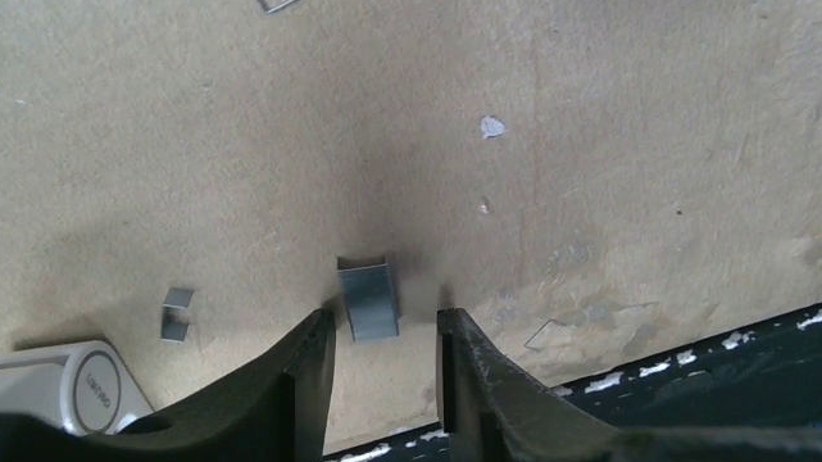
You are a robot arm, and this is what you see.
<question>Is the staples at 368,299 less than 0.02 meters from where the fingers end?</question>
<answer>yes</answer>
